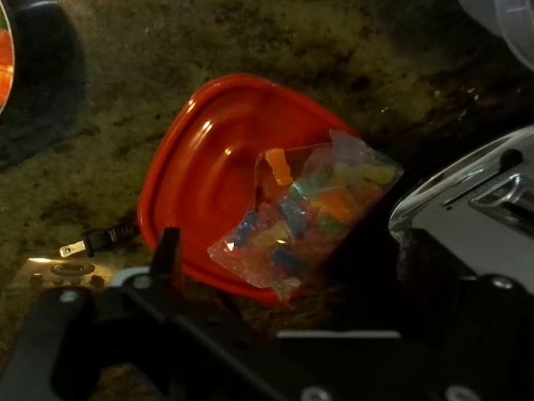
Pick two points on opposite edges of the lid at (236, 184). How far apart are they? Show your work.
Real span: about 15.3 cm
Opposite edges: (194, 277), (281, 86)
Apparent span = sqrt((281 - 194)^2 + (277 - 86)^2) = 210 px
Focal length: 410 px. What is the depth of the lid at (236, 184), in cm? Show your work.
Depth = focal length * real span / apparent span = 410 * 15.3 / 210 = 29.9 cm
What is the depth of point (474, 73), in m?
0.294
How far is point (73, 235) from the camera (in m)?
0.314
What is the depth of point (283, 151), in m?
0.282
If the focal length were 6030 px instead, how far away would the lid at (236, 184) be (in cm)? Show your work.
Depth = focal length * real span / apparent span = 6030 * 15.3 / 210 = 439.3 cm
